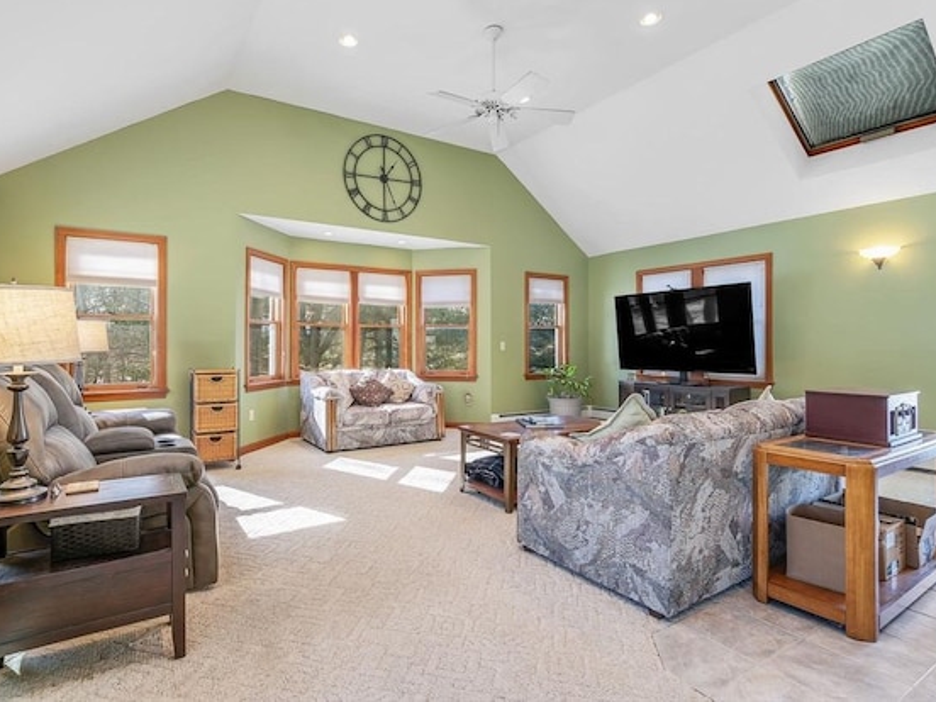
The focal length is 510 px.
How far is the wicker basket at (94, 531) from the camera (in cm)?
200.0
